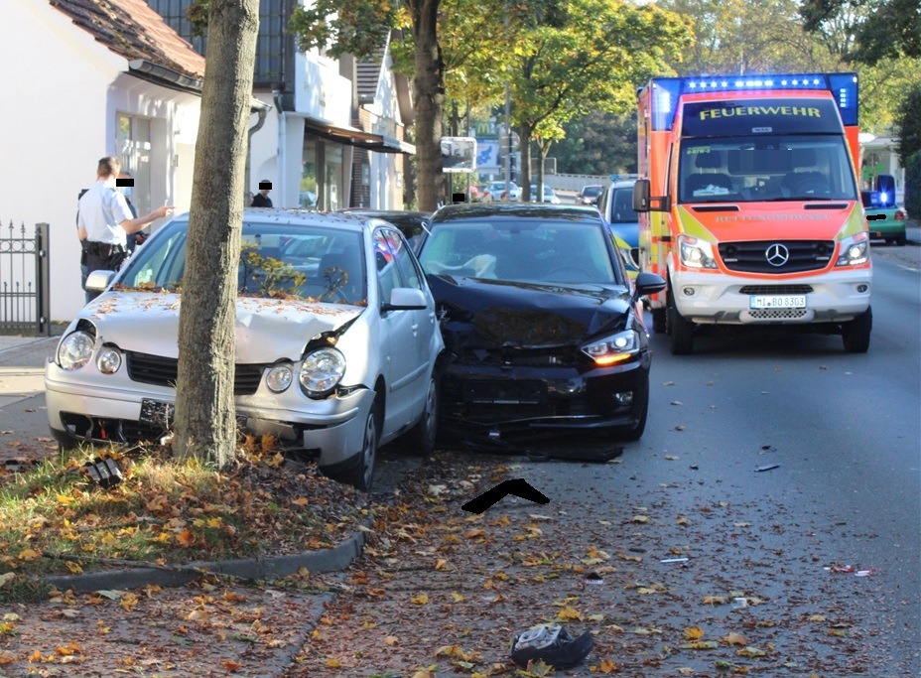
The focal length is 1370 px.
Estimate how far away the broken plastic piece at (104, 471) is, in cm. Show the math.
Opposite edges: (87, 473), (122, 473)
Physical span ≈ 18.1 cm
Apparent span = 122 - 87 = 35 px
Distance from the camera = focal length * physical span / apparent span = 1370 * 18.1 / 35 = 708.5 cm
